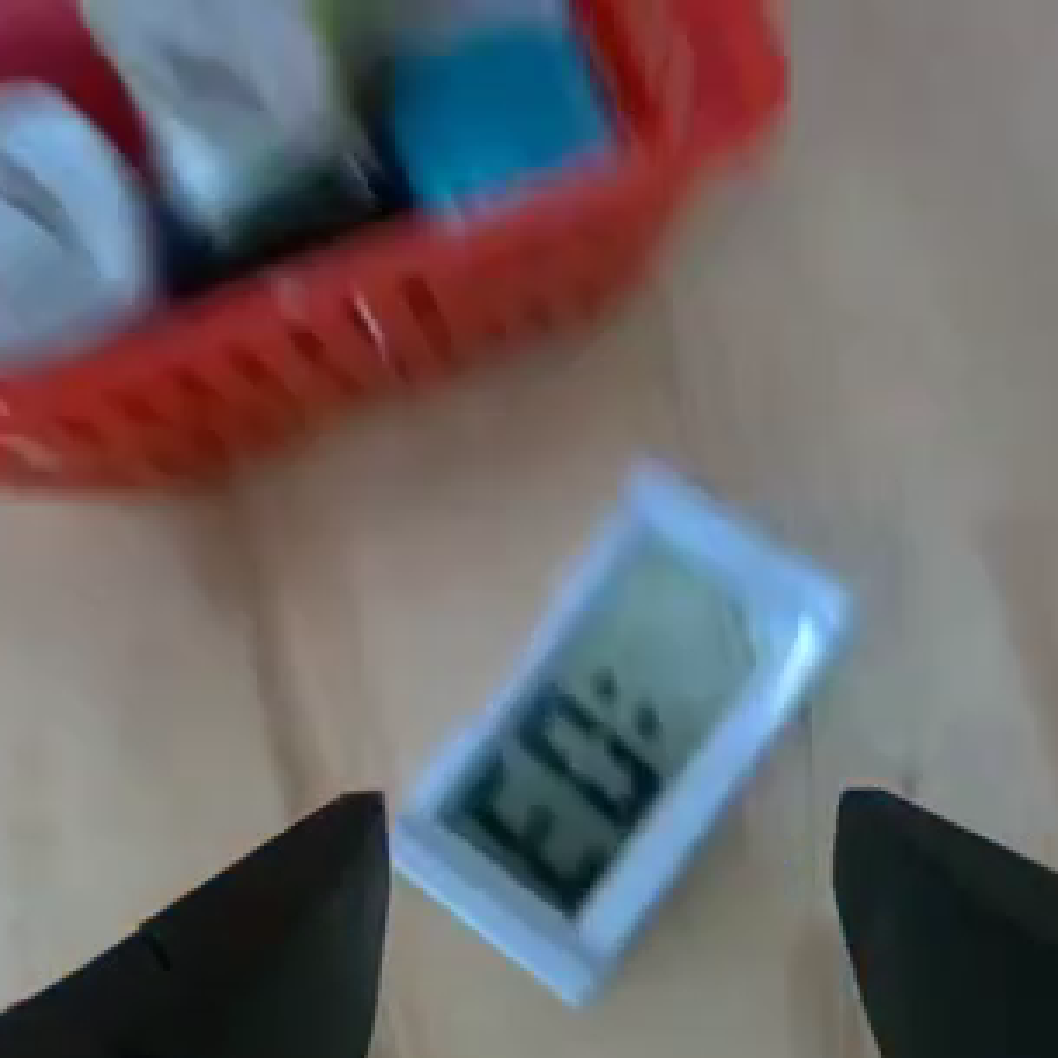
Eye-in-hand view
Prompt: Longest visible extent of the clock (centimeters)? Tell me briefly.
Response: It comes to about 5.9 cm.

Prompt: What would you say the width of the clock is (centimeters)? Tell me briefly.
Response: Something like 3.1 cm.

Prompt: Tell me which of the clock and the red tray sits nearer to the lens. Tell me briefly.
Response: The closer one is the red tray.

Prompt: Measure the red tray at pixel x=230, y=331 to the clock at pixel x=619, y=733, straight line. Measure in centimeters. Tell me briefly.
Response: roughly 6.5 cm

